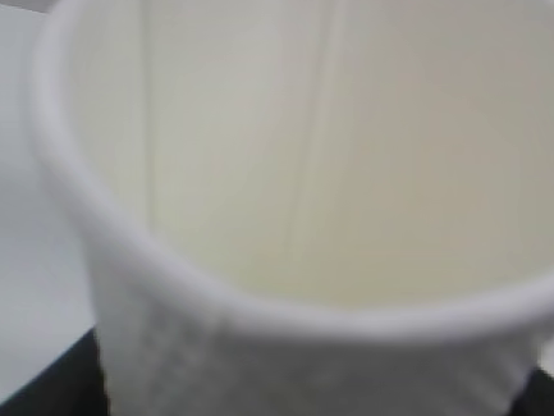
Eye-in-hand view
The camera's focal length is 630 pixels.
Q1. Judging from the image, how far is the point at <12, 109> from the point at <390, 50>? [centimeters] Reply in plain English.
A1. The estimated distance from the point at <390, 50> to the point at <12, 109> is 31.8 cm.

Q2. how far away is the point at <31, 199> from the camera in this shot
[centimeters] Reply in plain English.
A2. The camera sees the point at <31, 199> at a depth of 31.5 cm.

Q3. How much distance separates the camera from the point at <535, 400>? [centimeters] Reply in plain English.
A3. Relative to the camera, the point at <535, 400> sits at a depth of 8.7 cm.

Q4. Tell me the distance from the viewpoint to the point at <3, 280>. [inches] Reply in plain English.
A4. The distance between the lens and the point at <3, 280> is 10.7 in.

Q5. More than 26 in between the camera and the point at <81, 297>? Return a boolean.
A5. False

